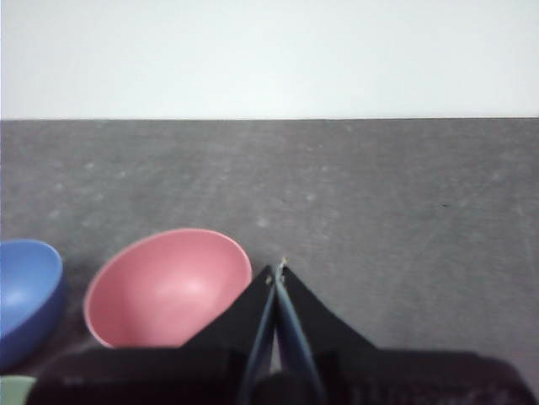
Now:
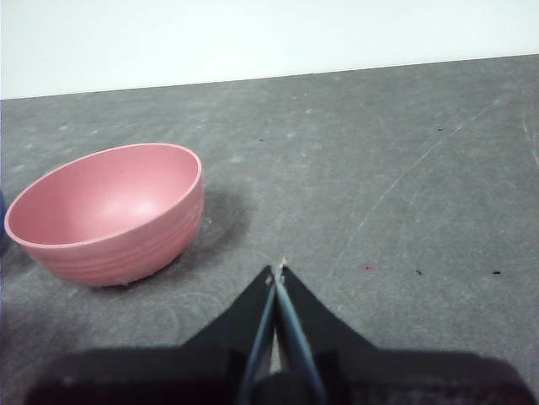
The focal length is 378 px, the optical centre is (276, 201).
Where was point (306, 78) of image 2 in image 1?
[319, 125]
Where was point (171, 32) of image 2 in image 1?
[193, 72]
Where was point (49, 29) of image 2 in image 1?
[72, 59]
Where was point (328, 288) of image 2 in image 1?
hidden
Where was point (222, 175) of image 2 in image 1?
[252, 242]
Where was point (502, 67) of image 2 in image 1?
[501, 131]
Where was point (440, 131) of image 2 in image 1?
[445, 207]
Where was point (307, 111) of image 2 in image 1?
[324, 168]
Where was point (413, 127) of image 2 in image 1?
[422, 200]
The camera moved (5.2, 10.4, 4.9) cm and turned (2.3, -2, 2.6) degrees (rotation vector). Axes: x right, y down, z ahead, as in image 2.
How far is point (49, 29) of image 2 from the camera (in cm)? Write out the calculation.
In image 1: (72, 59)
Lens distortion: small
Without the rotation = (72, 59) rotated by (-2.3, 2, -2.6) degrees = (86, 87)
Shift in y = 87 - 29 = 58 px
Pixels from centre = 87 - 201 = -114 px
Depth = (focal length * move down - pixels from centre * move ahead) / shift = (378 * 10.4 - (-114) * 4.9) / 58 = (3931.2 - (-558.6)) / 58 = 4489.8 / 58 = 77.4 cm
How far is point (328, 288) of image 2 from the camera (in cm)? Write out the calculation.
In image 1: hidden, so can't triangulate
Depth ≈ 28.2 cm
